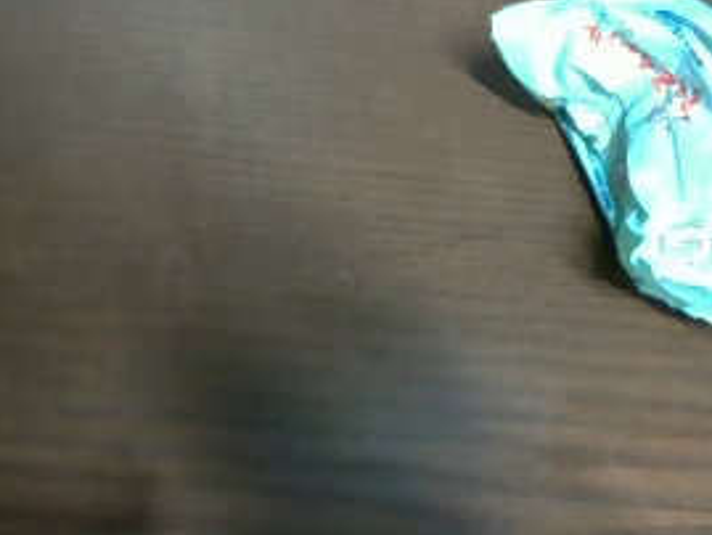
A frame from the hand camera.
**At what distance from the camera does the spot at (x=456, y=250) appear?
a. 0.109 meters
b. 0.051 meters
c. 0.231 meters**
c

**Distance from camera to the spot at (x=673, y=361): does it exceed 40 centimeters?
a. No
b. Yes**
a

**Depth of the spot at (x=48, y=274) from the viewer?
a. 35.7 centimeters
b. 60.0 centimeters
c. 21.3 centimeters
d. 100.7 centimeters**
c

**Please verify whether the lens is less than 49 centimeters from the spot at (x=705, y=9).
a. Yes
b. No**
a

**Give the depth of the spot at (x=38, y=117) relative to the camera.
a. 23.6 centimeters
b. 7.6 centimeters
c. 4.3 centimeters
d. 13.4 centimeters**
a

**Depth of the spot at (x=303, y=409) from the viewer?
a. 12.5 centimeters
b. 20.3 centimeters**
b

